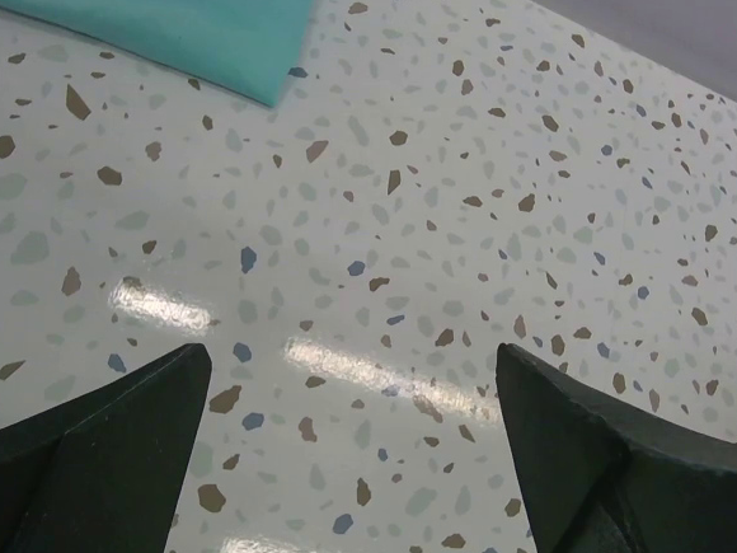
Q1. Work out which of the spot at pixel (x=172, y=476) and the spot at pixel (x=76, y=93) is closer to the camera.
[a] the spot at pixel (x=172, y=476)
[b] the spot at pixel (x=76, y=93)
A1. a

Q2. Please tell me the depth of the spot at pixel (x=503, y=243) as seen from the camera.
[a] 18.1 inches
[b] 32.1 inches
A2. a

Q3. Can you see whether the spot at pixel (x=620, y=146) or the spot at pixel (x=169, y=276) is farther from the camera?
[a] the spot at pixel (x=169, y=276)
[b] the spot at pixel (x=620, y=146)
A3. b

